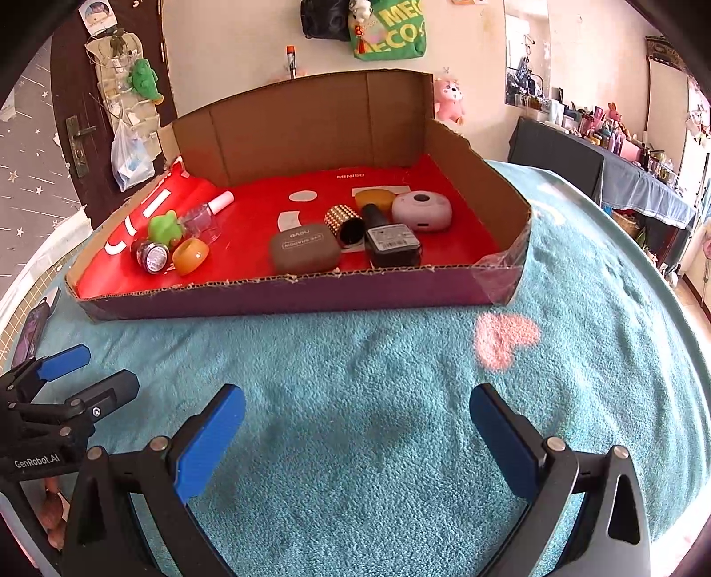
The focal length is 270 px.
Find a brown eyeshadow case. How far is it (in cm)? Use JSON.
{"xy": [305, 249], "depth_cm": 17.9}
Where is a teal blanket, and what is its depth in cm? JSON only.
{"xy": [356, 465], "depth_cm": 10.4}
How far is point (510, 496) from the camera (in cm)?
8.4
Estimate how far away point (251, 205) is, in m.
0.282
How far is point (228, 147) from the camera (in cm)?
29.8
